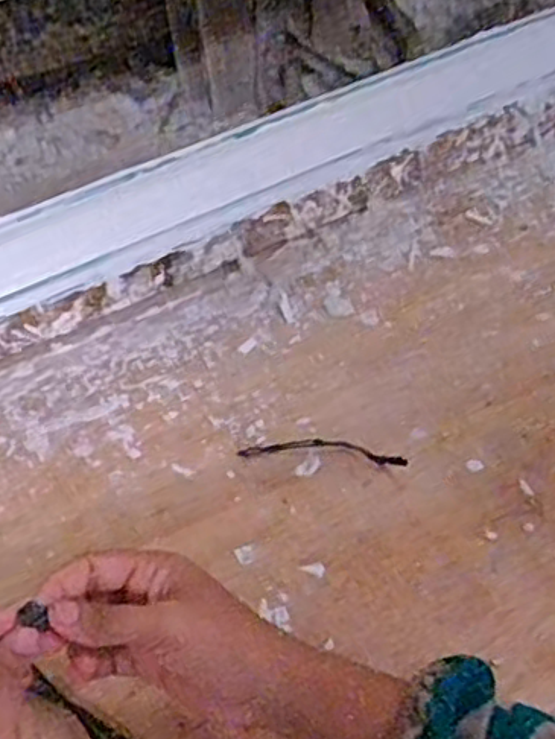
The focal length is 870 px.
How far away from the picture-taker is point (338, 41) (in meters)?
2.355

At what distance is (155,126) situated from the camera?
256.2 centimetres

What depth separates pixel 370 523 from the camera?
0.518 meters

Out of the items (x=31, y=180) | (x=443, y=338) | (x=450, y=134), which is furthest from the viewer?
(x=31, y=180)

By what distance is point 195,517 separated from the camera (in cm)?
52.2

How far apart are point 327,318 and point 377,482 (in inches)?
6.30

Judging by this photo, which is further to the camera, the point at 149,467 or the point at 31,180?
the point at 31,180

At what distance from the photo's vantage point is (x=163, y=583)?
397mm

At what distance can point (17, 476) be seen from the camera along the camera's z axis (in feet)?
1.795

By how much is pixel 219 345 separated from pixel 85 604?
285mm

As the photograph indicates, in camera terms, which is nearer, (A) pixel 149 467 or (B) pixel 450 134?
(A) pixel 149 467

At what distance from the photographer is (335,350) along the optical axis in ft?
2.065

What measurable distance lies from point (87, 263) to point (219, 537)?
0.250m

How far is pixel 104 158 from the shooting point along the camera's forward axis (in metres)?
2.518

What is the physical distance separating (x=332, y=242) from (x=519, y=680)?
15.21 inches

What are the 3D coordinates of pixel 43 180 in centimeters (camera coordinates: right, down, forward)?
(-64.9, -51.5, 246.5)

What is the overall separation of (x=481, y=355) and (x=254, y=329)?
0.163 m

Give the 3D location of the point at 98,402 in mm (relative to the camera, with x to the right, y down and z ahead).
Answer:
(-124, 23, 596)

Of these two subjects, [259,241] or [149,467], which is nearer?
[149,467]

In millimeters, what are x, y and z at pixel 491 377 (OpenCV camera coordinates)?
(146, 7, 602)

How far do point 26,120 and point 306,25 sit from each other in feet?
2.588

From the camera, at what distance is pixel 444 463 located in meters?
0.553

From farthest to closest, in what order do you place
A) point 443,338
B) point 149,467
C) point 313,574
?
point 443,338 → point 149,467 → point 313,574
